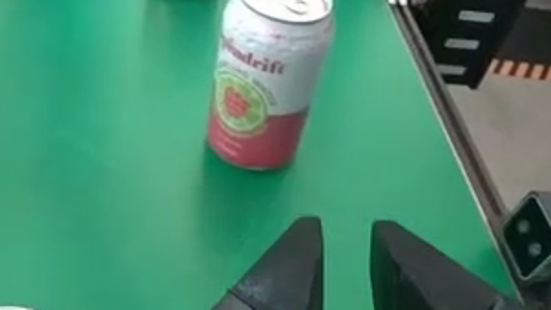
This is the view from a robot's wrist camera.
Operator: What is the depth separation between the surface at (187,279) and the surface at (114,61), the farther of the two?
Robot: ~11.9 cm
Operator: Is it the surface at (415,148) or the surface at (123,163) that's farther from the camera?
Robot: The surface at (415,148)
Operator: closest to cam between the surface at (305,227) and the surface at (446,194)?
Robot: The surface at (305,227)
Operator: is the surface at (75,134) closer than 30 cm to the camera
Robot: No
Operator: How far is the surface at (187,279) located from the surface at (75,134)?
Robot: ~13.2 cm
